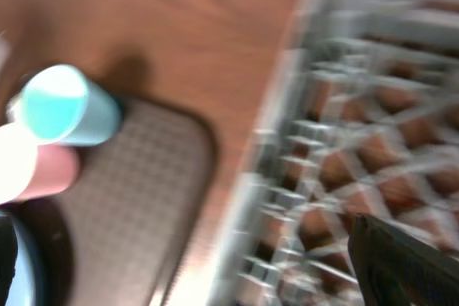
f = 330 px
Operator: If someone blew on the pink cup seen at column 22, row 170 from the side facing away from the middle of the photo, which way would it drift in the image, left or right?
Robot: right
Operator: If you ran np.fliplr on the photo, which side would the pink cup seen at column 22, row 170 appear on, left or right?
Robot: right
